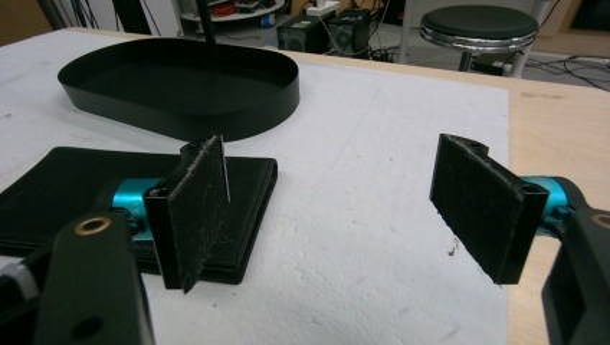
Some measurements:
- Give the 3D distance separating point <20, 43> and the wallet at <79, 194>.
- A string stretched from point <20, 43> to the wallet at <79, 194> would measure 57.7 cm.
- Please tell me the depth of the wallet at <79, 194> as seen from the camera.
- Along the camera's viewing axis, the wallet at <79, 194> is 21.5 cm out.
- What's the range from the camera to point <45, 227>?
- From the viewpoint of this photo, point <45, 227> is 19.3 cm away.
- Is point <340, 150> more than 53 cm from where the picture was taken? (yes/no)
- no
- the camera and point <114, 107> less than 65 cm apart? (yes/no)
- yes
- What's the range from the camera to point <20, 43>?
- The camera is separated from point <20, 43> by 57.7 cm.
